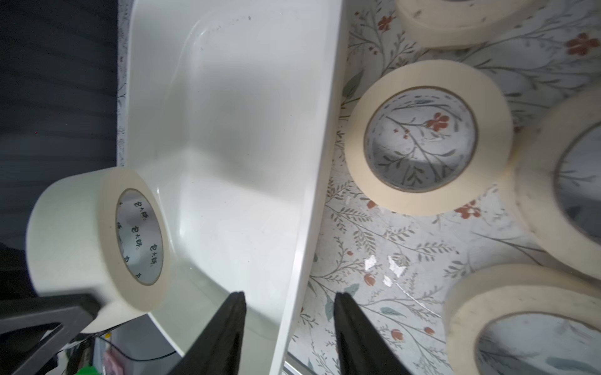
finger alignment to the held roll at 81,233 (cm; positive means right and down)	[-13.2, -0.3]
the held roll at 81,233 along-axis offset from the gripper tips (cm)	4.1
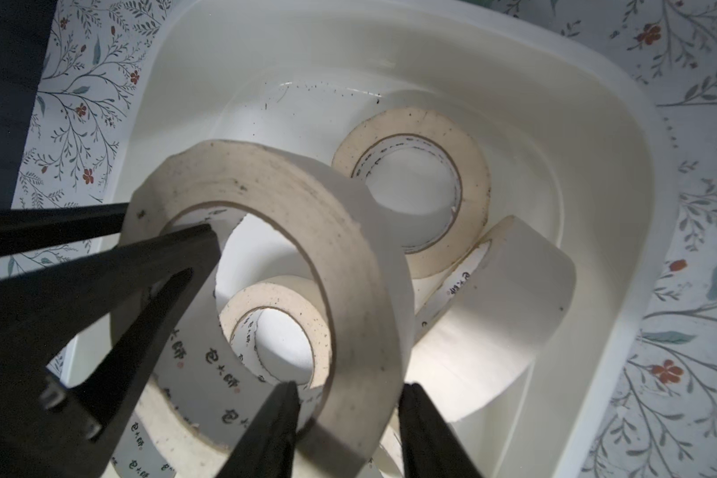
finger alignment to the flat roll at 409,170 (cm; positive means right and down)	[+4.7, -1.6]
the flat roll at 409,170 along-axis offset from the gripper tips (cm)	18.3
